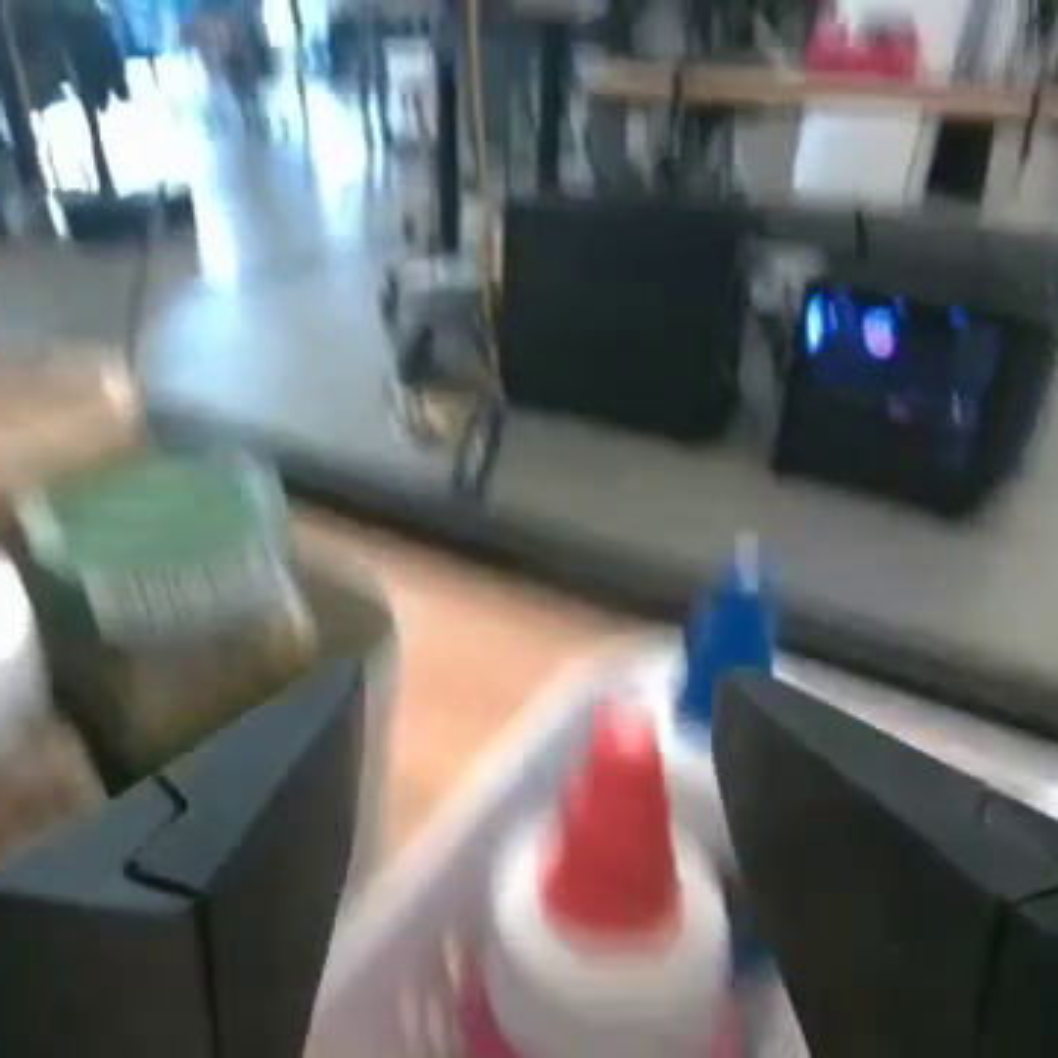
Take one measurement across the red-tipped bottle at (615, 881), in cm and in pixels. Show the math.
Actual size ≈ 2.5 cm
Edges: (495, 881), (715, 881)
Size in the image = 715 − 495 = 220 px
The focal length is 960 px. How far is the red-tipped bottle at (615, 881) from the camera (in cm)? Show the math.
Distance from the camera = focal length × actual size / size in the image = 960 × 2.5 / 220 = 10.9 cm
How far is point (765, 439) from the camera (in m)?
2.48
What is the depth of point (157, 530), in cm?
15.6
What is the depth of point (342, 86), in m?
4.46
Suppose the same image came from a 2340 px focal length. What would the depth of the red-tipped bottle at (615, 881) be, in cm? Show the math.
Distance from the camera = focal length × actual size / size in the image = 2340 × 2.5 / 220 = 26.6 cm
